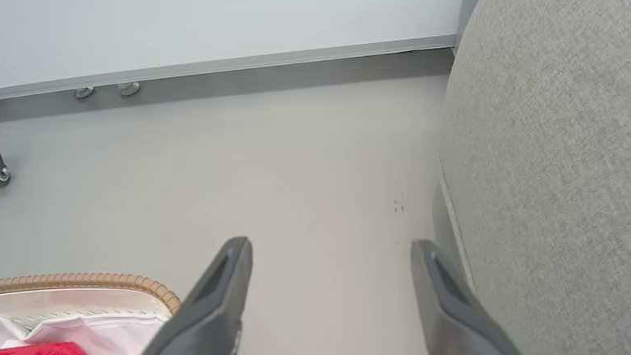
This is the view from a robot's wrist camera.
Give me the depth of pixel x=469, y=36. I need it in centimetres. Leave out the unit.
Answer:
31.3
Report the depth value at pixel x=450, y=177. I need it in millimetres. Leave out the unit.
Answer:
356
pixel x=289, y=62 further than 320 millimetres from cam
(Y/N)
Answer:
Y
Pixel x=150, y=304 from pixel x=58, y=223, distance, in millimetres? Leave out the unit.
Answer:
320
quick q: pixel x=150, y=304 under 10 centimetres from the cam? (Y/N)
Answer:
N
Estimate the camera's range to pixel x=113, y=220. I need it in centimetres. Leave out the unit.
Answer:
54.2
